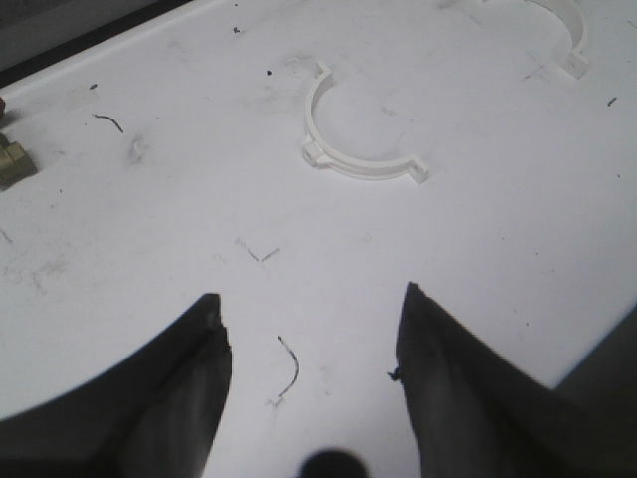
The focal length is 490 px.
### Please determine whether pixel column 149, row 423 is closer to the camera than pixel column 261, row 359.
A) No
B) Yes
B) Yes

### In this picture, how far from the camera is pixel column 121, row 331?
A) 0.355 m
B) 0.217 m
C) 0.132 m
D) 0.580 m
A) 0.355 m

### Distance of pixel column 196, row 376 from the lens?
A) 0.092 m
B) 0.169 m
A) 0.092 m

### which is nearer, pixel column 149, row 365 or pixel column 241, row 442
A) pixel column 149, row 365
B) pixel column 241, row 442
A) pixel column 149, row 365

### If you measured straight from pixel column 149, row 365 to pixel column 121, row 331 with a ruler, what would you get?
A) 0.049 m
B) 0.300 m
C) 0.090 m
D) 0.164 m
B) 0.300 m

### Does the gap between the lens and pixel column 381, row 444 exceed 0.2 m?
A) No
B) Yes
B) Yes

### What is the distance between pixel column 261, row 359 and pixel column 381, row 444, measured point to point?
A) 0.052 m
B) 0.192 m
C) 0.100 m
C) 0.100 m

